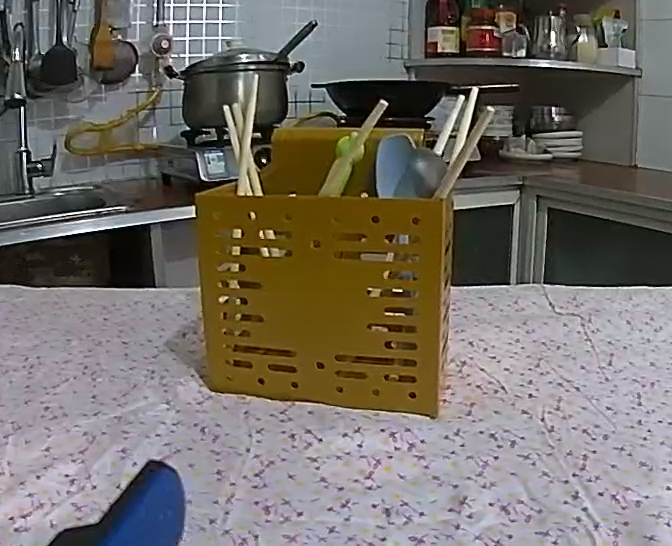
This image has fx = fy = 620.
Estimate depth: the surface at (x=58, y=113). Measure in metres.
It's roughly 1.41 m from the lens.
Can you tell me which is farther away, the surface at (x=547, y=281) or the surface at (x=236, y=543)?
The surface at (x=547, y=281) is deeper.
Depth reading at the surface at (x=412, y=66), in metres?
Around 1.95 m.
